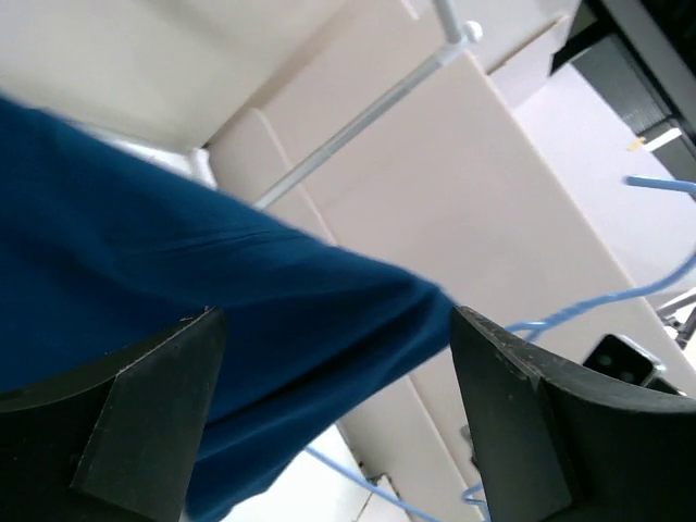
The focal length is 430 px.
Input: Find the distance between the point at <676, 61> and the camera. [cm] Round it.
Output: roughly 311 cm
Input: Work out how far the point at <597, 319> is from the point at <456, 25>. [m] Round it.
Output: roughly 0.48 m
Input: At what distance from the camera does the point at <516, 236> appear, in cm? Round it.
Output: roughly 70 cm
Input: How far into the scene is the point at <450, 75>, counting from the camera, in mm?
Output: roughly 717 mm
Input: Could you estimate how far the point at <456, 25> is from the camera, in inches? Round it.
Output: roughly 20 in
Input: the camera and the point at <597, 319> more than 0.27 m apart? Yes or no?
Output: yes
